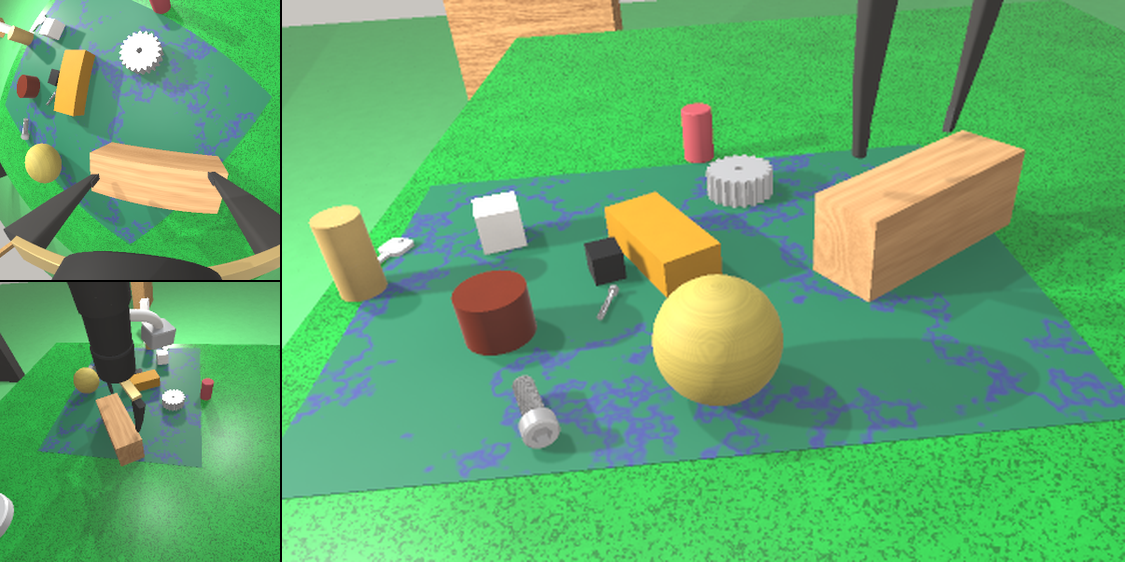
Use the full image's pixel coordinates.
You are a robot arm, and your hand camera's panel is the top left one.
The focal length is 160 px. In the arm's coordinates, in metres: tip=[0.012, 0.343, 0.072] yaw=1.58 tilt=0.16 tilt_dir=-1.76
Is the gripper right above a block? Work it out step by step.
Block: at (157, 177)
Going straight down, the gripper lands at: (155, 172)
Error right in the image ≈ 0.001 m
Error up in the image ≈ -0.006 m
Image right, in the arm's axes = (cos(yaw), sin(yaw)) = (cos(1.58), sin(1.58)) = (-0.009, 1.000)
Image up, in the arm's axes = (-sin(yaw), cos(yaw)) = (-1.000, -0.009)
Move = error right × image right + error up × image up = 0.001 × (-0.009, 1.000) + (-0.006) × (-1.000, -0.009) = (0.006, 0.001) m
Goal = tip + move = (0.012, 0.343) + (0.006, 0.001) = (0.018, 0.344) m
Distance to move = √(0.006² + 0.001²) = 0.006 m
Lined up (within 0.02 m)? 0.006 < 0.02, so yes
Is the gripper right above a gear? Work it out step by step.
Gear: at (143, 58)
Going straight down, the gripper lands at: (155, 172)
Error right in the image ≈ -0.017 m
Error up in the image ≈ 0.122 m
Image right, in the arm's axes = (cos(yaw), sin(yaw)) = (cos(1.58), sin(1.58)) = (-0.009, 1.000)
Image up, in the arm's axes = (-sin(yaw), cos(yaw)) = (-1.000, -0.009)
Move = error right × image right + error up × image up = -0.017 × (-0.009, 1.000) + 0.122 × (-1.000, -0.009) = (-0.122, -0.018) m
Goal = tip + move = (0.012, 0.343) + (-0.122, -0.018) = (-0.110, 0.325) m
Distance to move = √((-0.122)² + (-0.018)²) = 0.123 m
Lined up (within 0.02 m)? 0.123 ≥ 0.02, so no
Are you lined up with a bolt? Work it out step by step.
Bolt: at (25, 133)
Going straight down, the gripper lands at: (155, 172)
Error right in the image ≈ -0.278 m
Error up in the image ≈ 0.026 m
Image right, in the arm's axes = (cos(yaw), sin(yaw)) = (cos(1.58), sin(1.58)) = (-0.009, 1.000)
Image up, in the arm's axes = (-sin(yaw), cos(yaw)) = (-1.000, -0.009)
Move = error right × image right + error up × image up = -0.278 × (-0.009, 1.000) + 0.026 × (-1.000, -0.009) = (-0.023, -0.278) m
Goal = tip + move = (0.012, 0.343) + (-0.023, -0.278) = (-0.011, 0.065) m
Distance to move = √((-0.023)² + (-0.278)²) = 0.279 m
Lined up (within 0.02 m)? 0.279 ≥ 0.02, so no
